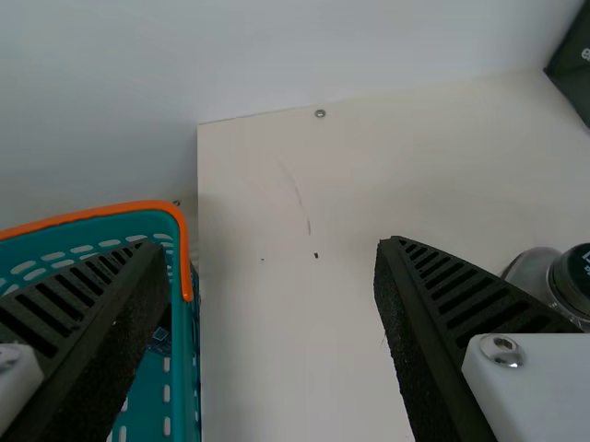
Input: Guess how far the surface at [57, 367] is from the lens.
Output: Maybe 6.9 cm.
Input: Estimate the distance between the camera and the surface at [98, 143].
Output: Close to 50.4 cm.
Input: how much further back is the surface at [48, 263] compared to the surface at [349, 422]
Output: The surface at [48, 263] is farther by 12.9 cm.
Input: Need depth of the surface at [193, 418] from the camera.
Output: The depth is 29.3 cm.
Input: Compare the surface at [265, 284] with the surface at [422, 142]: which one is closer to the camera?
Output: The surface at [265, 284] is closest.
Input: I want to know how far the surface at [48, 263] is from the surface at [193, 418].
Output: ~28.2 cm
